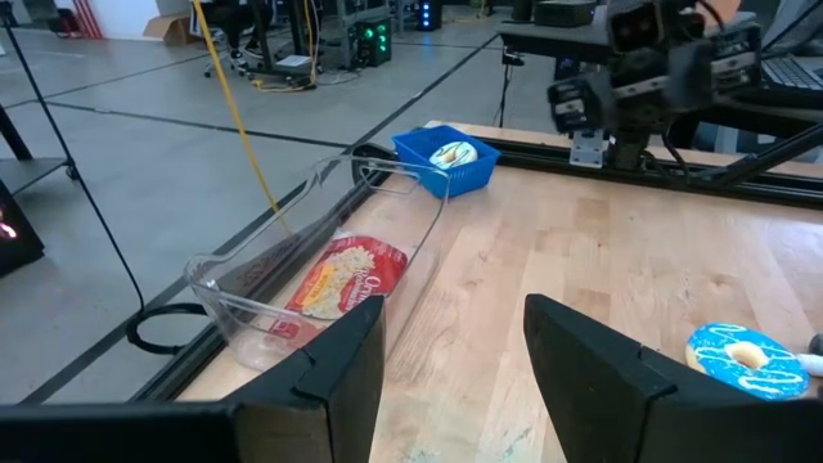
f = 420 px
Operator: How far must the arm move sideways so the gripper is aligned with the bin located at <322, 257>? Reply in plain English.
Robot: Maybe 11.8 cm left.
Operator: Along the gripper's pointing direction, how far is the fingertip plane from the bin located at <322, 257>? Reply in plain English.
Robot: 34.6 cm from the fingertips.
